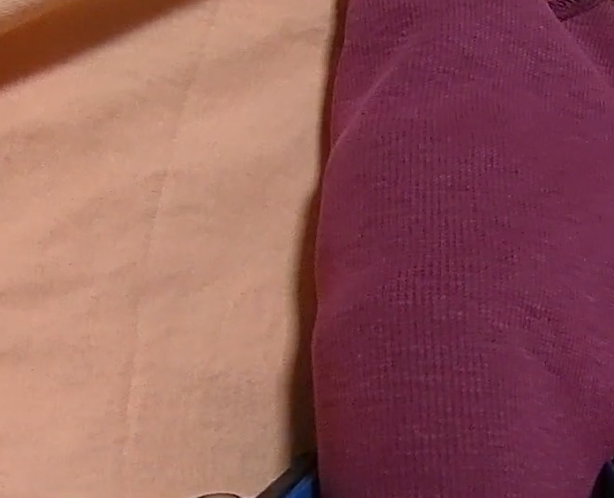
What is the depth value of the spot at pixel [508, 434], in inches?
4 inches.

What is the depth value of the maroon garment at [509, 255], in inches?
5 inches.

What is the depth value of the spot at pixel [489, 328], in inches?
5 inches.

